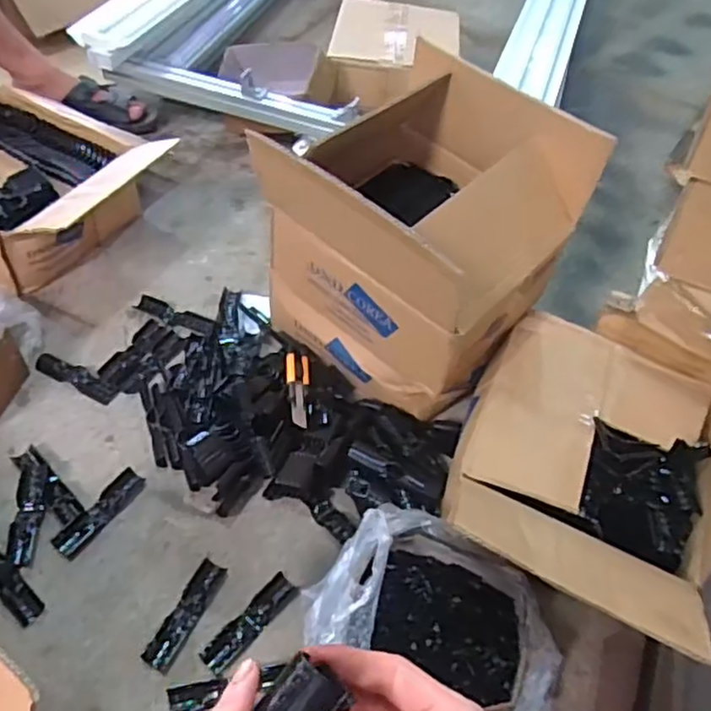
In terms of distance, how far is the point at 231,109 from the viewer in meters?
1.290

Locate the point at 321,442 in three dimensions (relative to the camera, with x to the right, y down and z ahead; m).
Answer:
(-0.045, 0.114, 0.891)

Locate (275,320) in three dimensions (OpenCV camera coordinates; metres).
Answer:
(-0.122, -0.054, 1.037)

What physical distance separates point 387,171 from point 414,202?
10.1 cm

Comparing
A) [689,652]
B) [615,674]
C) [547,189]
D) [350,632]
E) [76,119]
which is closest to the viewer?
[689,652]

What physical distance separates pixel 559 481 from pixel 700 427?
0.702 ft

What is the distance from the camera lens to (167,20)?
1.339 m

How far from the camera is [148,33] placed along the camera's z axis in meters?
1.292

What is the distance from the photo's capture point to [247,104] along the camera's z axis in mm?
1269

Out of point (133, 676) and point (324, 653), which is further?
point (133, 676)

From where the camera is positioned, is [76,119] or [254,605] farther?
[76,119]

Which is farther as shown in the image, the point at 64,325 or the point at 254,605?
the point at 64,325

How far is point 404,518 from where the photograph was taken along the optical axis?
0.771 meters

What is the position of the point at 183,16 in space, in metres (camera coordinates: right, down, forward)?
(-0.353, -0.696, 1.386)

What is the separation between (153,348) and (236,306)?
0.507 feet

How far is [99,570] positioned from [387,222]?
533 mm

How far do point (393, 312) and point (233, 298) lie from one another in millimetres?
381

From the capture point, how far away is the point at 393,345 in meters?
0.870

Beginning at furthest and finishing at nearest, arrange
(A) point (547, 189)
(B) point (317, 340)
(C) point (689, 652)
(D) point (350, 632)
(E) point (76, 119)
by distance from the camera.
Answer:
(E) point (76, 119) > (B) point (317, 340) > (A) point (547, 189) > (D) point (350, 632) > (C) point (689, 652)

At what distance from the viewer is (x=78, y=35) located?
121.1cm

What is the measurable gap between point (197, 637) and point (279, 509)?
7.31 inches

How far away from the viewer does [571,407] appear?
2.876 ft

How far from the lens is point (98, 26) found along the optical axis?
1231mm
